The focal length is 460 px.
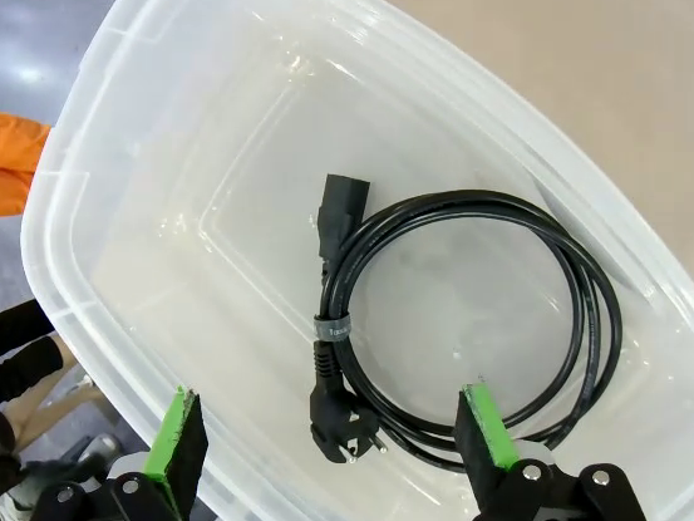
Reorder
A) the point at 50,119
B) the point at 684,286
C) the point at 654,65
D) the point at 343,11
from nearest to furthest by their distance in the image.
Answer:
the point at 684,286
the point at 343,11
the point at 654,65
the point at 50,119

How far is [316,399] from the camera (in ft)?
0.810

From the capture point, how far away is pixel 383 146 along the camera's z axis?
24.5 centimetres

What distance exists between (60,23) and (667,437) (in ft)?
6.747

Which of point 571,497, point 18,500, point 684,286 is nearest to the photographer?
point 571,497

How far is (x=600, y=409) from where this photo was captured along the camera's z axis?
23.6cm

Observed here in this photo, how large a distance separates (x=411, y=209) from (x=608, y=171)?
0.373 ft

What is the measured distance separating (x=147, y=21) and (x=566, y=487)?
0.224 metres

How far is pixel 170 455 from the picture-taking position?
0.104 metres

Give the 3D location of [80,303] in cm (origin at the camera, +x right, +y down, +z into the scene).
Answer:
(-14.5, 2.2, 21.8)

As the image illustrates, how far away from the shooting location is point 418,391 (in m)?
0.266

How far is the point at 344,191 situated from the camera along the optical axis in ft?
0.766

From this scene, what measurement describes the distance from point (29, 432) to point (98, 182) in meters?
1.540

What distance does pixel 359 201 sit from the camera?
23.7 cm

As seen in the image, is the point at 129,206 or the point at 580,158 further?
the point at 129,206

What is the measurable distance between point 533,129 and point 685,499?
0.519 ft

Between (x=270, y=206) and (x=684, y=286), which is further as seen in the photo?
(x=270, y=206)

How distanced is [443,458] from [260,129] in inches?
8.97

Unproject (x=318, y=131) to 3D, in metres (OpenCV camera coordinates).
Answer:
(-0.016, -0.074, 0.254)

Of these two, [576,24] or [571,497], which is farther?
[576,24]

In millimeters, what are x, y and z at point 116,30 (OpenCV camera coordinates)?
(-101, -103, 165)

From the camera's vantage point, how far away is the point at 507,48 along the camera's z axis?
0.221m

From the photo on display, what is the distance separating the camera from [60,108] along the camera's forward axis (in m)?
1.434
